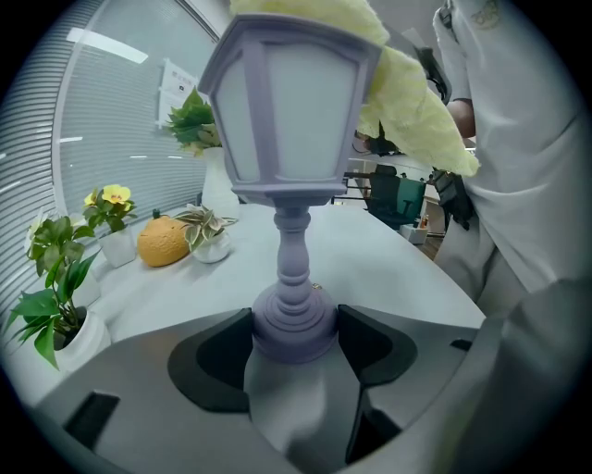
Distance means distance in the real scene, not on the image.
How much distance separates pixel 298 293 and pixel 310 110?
0.306 feet

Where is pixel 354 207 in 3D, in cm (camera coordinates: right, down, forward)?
(24.6, -12.6, 55.9)

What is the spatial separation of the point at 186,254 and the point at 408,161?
4.202m

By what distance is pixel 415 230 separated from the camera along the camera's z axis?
5.561 ft

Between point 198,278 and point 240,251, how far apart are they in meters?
0.082

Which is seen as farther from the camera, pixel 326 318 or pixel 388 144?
pixel 388 144

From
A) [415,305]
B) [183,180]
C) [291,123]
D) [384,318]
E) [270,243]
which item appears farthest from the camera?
[183,180]

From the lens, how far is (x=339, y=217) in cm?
42.3

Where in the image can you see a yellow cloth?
[417,104]

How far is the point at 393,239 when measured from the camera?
271 mm

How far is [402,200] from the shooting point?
5.734ft

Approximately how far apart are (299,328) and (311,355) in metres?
0.021

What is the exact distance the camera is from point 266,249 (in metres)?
0.234

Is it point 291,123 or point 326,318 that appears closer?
point 291,123

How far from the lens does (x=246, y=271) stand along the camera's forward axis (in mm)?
177

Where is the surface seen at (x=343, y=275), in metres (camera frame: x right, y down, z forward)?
(0.061, 0.049, 0.173)

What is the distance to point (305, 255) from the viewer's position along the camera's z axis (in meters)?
0.076

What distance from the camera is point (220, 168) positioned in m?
0.307
